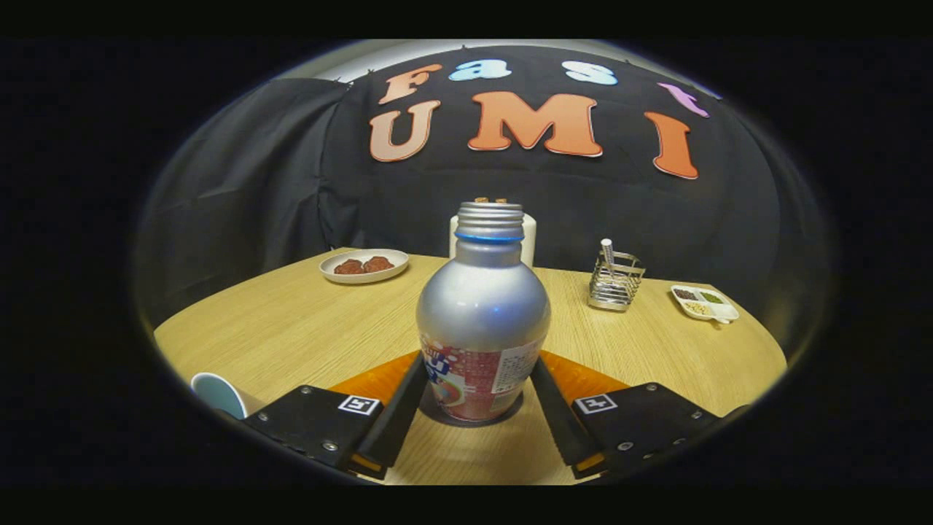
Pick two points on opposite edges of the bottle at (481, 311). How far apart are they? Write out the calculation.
Actual span ≈ 6.6 cm
Edge pixels: (416, 311), (549, 311)
Span in the image = 549 - 416 = 133 px
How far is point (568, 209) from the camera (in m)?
0.60
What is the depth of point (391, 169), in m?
0.74
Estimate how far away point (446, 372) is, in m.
0.11
